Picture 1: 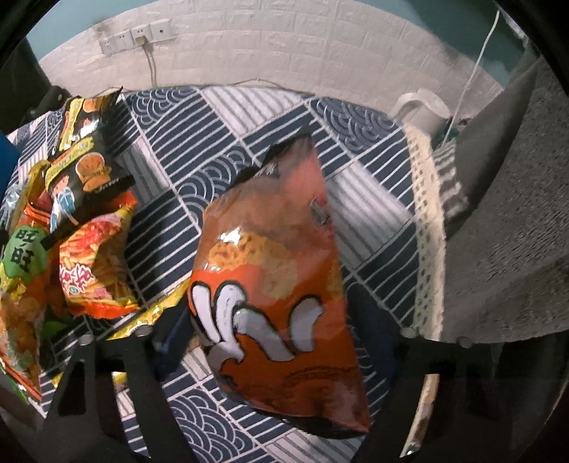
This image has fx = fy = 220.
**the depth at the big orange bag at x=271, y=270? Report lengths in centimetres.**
approx. 8.4 centimeters

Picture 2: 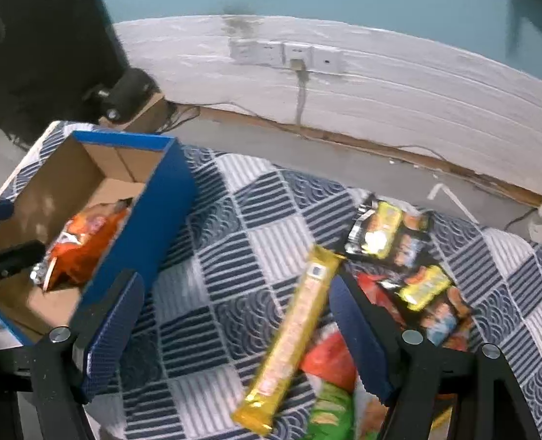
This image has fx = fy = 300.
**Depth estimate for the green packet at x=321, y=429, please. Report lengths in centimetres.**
approx. 21.9 centimeters

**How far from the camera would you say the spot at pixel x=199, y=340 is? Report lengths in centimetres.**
approx. 31.1 centimeters

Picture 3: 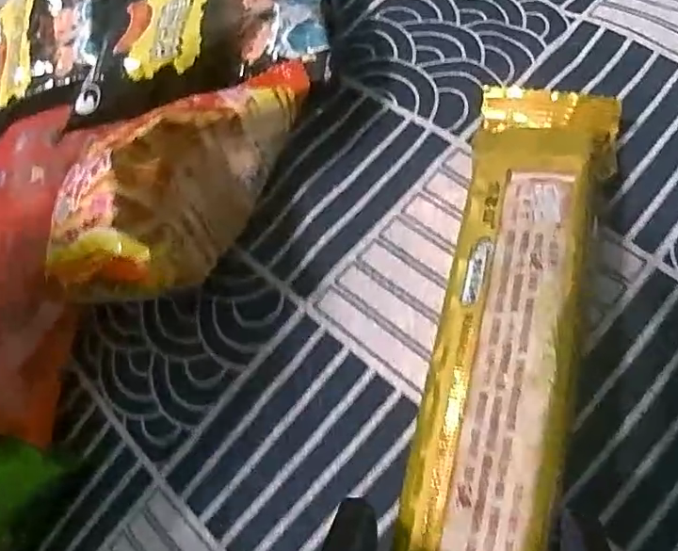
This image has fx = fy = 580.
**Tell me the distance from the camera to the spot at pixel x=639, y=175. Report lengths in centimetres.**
approx. 16.3 centimeters

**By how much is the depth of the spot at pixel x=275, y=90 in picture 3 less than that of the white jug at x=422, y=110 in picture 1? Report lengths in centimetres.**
22.6 centimeters

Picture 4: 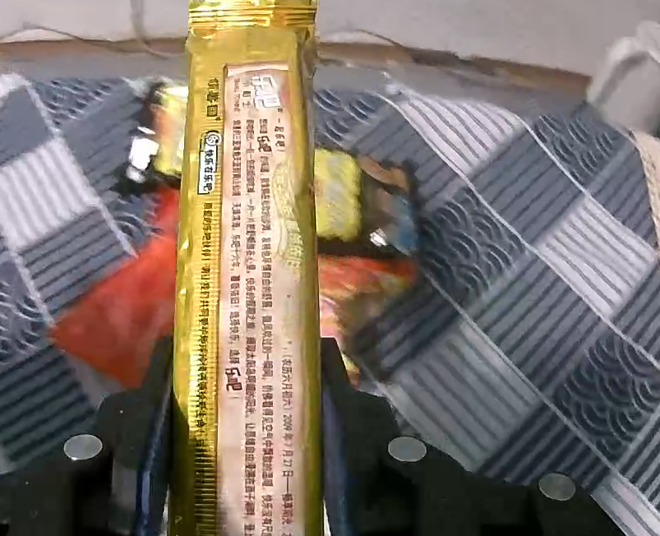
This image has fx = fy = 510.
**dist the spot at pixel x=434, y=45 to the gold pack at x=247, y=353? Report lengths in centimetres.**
approx. 90.5 centimeters

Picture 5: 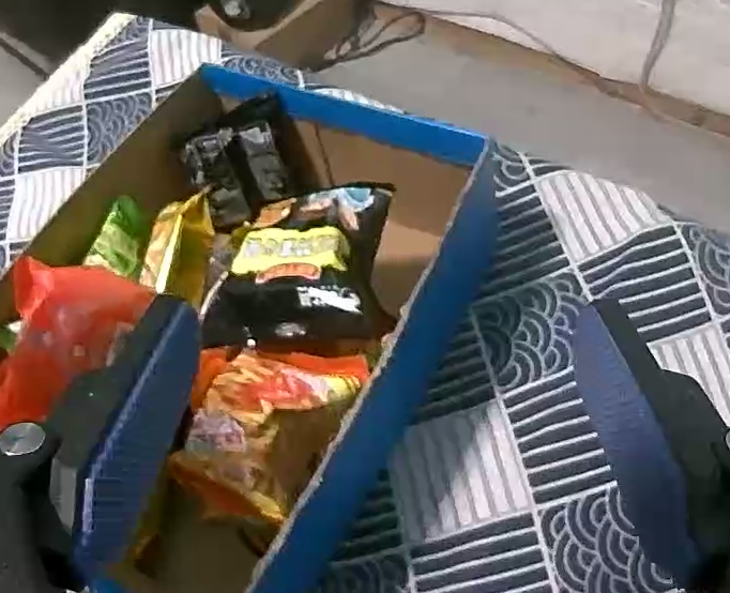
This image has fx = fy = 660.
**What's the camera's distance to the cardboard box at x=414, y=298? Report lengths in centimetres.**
approx. 30.7 centimeters

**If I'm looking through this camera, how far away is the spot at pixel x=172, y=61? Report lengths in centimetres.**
approx. 59.0 centimeters

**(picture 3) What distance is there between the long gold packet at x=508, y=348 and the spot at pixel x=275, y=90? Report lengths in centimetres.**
approx. 12.7 centimeters

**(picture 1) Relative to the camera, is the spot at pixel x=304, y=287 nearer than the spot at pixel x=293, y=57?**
yes

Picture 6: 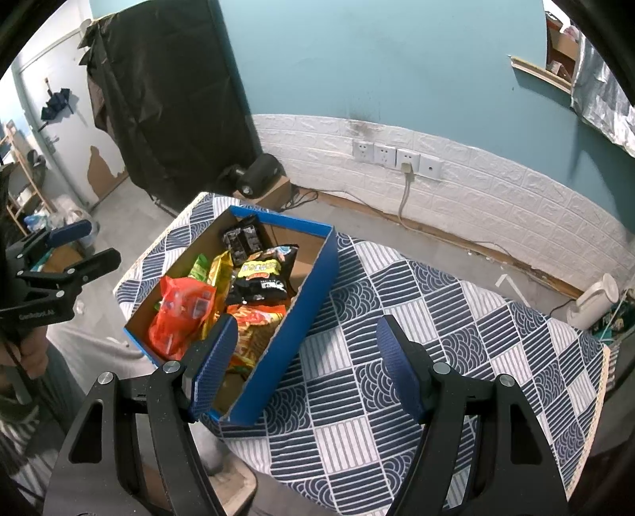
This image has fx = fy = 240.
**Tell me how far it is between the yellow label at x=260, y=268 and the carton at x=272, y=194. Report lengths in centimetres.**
approx. 83.0 centimeters

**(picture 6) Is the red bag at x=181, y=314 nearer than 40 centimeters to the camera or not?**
yes

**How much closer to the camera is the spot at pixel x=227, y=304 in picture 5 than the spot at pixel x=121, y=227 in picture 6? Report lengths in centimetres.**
109.7 centimeters

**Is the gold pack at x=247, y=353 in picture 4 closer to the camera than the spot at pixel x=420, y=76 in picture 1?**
yes

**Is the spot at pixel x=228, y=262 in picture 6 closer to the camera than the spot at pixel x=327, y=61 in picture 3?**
no

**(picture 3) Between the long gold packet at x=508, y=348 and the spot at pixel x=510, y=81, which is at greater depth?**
the spot at pixel x=510, y=81

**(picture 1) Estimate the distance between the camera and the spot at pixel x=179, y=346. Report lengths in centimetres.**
approx. 7.9 centimeters

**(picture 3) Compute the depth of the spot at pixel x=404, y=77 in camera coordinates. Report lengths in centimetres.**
approx. 21.5 centimeters

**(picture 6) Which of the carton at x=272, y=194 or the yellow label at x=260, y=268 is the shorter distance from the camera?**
the yellow label

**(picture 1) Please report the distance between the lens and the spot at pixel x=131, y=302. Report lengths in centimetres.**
approx. 12.1 centimeters

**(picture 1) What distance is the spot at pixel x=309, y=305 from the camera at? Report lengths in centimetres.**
approx. 7.9 centimeters

